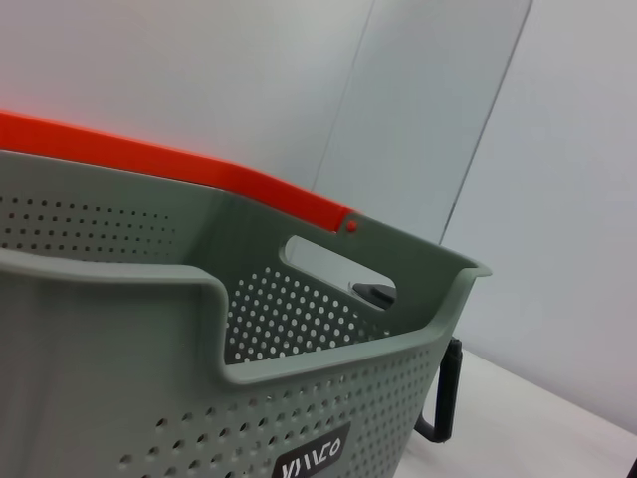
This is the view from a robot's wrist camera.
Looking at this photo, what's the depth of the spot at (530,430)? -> 0.695 metres.
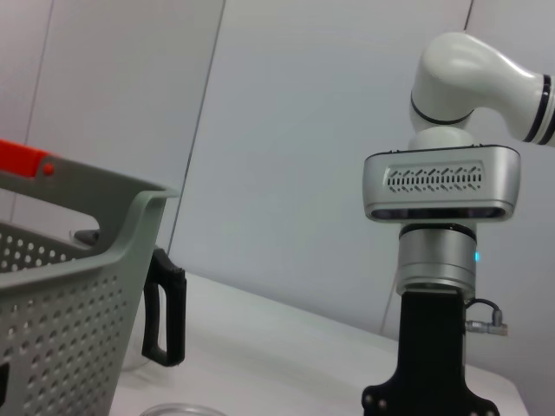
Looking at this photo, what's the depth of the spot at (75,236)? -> 0.494 metres.
